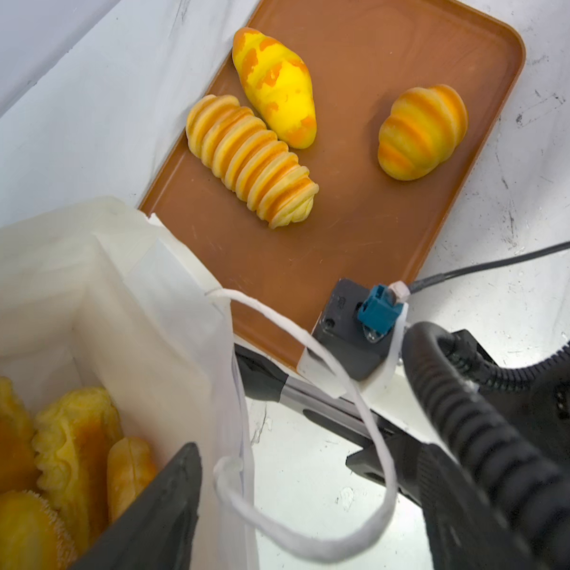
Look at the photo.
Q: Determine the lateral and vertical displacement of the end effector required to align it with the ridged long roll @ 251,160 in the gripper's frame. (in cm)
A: Left by 5.1 cm and up by 4.9 cm
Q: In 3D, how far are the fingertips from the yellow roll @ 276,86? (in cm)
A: 30.2 cm
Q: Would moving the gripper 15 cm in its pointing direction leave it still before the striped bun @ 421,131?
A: Yes
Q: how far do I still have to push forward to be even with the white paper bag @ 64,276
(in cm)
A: 11.3 cm
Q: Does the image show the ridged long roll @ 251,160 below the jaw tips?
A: No
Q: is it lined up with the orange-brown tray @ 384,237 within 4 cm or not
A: No
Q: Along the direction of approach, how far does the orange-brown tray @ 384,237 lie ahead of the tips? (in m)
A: 0.236 m
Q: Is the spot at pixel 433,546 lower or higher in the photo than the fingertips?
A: Lower
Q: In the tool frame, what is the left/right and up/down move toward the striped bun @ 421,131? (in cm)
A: Right by 9.7 cm and up by 7.1 cm
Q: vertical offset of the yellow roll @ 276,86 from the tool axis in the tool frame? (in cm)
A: Up by 10.5 cm
